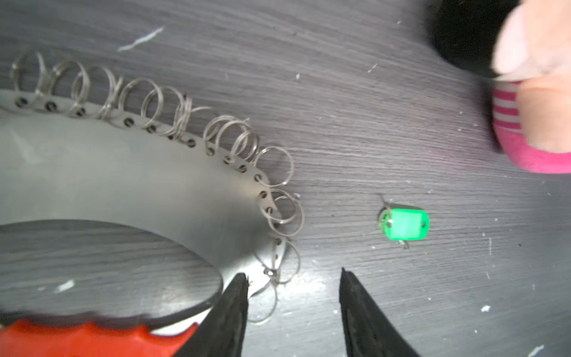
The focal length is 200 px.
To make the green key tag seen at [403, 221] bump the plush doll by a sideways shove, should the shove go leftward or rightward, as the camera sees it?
rightward

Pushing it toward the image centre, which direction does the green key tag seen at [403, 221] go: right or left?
left

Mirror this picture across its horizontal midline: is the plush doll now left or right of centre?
right

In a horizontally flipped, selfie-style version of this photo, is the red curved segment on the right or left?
right

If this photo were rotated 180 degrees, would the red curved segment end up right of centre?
yes

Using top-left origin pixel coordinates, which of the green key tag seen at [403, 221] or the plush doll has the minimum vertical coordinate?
the plush doll

